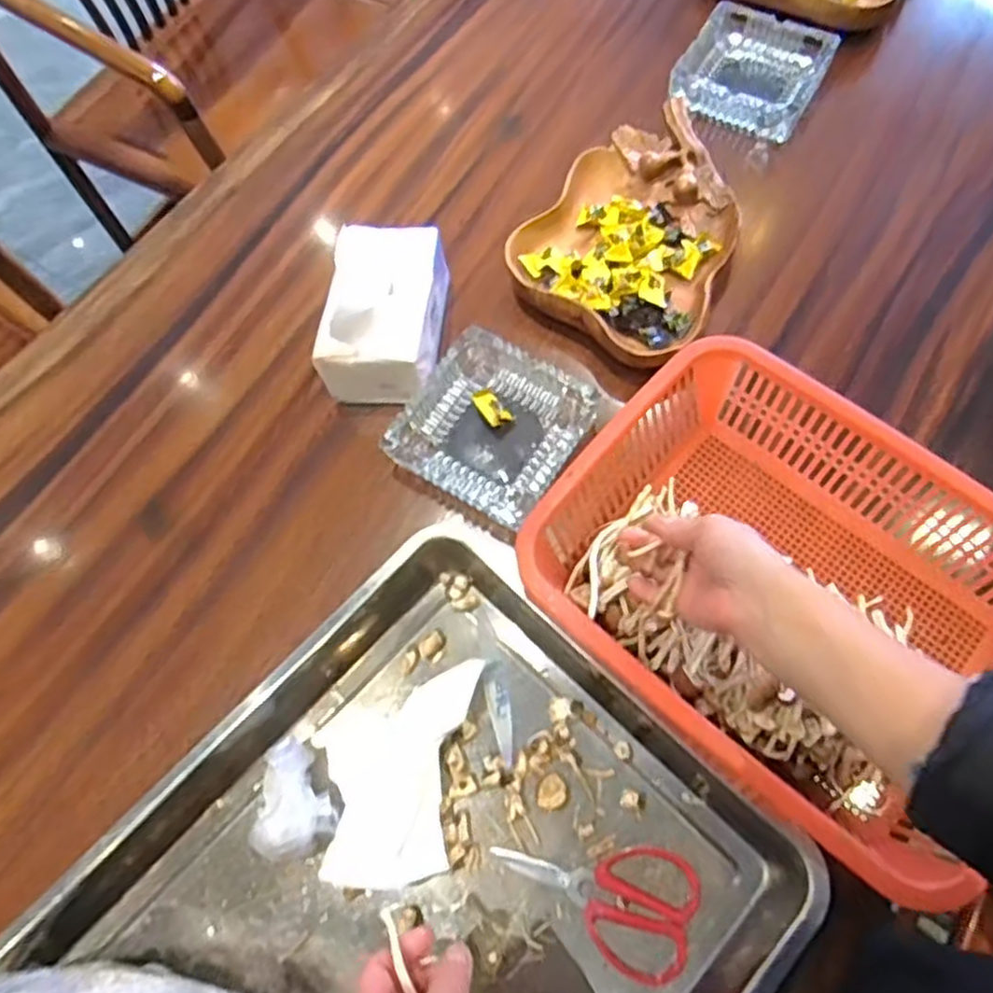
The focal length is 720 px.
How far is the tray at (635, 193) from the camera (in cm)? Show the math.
Endpoints: (688, 108), (521, 299)
Actual size ≈ 26.1 cm
Size in pixels = √((688 − 521)² + (299 − 108)²) = 254 px
Depth = focal length × actual size / size in pixels = 720 × 26.1 / 254 = 74.0 cm
